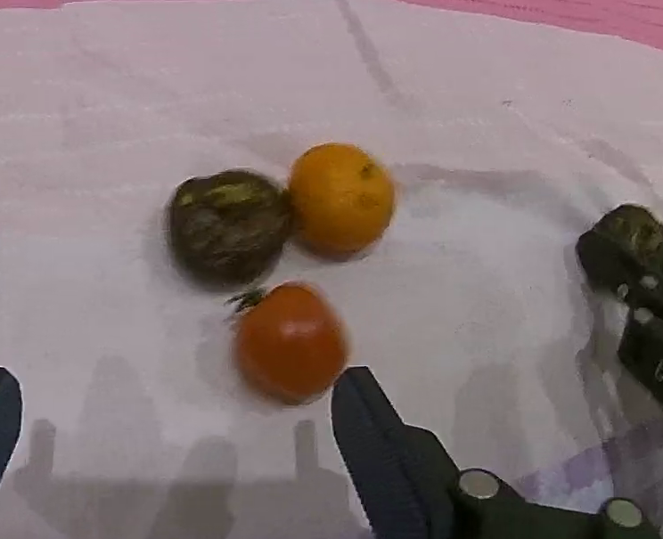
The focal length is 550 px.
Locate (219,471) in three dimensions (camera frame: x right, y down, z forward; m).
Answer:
(-0.030, 0.060, 0.153)

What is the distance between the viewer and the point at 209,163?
0.655 feet

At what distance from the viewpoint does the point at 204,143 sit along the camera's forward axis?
203 millimetres

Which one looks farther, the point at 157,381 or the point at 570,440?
the point at 570,440

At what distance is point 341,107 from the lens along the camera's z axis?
228 mm

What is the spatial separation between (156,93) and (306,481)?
15.9cm

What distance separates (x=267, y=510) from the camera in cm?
15.2

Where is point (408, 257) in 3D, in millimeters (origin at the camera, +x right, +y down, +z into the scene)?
(29, -4, 203)

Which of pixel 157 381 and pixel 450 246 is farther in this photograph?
pixel 450 246

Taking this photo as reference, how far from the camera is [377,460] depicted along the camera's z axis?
9.5cm

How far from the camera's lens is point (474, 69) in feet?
0.877

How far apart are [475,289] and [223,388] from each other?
0.330ft

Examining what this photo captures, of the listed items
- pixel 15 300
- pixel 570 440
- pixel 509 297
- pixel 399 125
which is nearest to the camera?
pixel 15 300

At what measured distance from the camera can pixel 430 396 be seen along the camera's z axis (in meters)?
0.181

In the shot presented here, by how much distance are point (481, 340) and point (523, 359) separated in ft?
0.062

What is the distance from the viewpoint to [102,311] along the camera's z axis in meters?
0.164

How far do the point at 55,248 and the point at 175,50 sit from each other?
0.359 feet

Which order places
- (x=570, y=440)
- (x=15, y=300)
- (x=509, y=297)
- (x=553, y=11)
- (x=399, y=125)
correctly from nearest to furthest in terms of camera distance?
1. (x=15, y=300)
2. (x=570, y=440)
3. (x=509, y=297)
4. (x=399, y=125)
5. (x=553, y=11)

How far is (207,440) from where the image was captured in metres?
0.156

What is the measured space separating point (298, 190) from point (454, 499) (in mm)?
120

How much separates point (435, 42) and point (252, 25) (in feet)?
0.319

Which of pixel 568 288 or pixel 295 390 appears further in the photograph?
pixel 568 288

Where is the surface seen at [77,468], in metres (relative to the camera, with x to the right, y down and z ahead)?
(-0.070, 0.060, 0.140)
